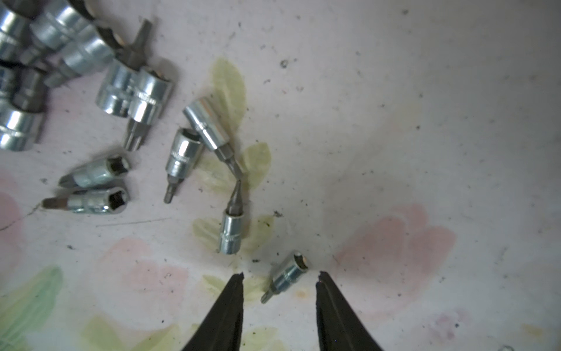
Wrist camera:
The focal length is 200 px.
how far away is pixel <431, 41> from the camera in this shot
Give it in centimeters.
Approx. 7.2 cm
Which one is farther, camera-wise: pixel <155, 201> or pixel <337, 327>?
Pixel <155, 201>
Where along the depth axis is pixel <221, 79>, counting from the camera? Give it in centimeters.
Approx. 7.8 cm
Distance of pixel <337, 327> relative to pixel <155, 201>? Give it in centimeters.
Approx. 9.1 cm
